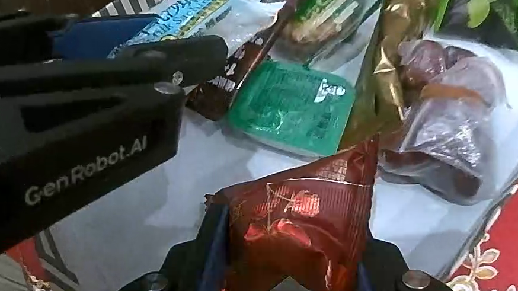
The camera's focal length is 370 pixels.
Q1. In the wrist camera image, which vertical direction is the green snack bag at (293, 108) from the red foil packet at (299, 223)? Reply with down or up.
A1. up

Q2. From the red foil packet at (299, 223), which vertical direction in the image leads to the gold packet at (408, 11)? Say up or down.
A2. up

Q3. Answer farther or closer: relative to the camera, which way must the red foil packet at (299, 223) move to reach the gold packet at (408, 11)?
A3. farther

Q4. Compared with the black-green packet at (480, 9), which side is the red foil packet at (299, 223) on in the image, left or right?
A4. left

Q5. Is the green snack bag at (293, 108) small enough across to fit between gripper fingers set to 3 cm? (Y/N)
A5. N

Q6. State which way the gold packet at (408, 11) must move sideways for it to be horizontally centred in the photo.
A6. left

